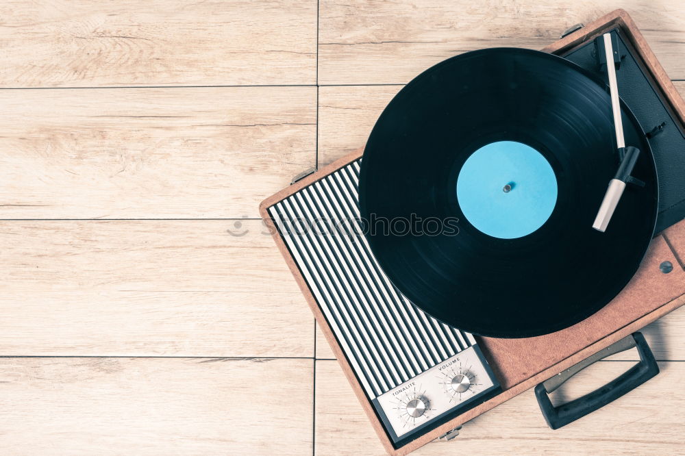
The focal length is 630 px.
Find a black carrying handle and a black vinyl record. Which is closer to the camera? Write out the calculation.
Black carrying handle: pixel (601, 393), depth ≈ 70.5 cm
Black vinyl record: pixel (481, 257), depth ≈ 62.7 cm
Comparison: 62.7 < 70.5
Answer: black vinyl record
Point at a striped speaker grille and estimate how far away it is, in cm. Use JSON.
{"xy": [359, 287], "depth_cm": 65.2}
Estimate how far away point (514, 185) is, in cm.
64.5
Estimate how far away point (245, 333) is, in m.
0.827
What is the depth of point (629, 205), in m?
0.611
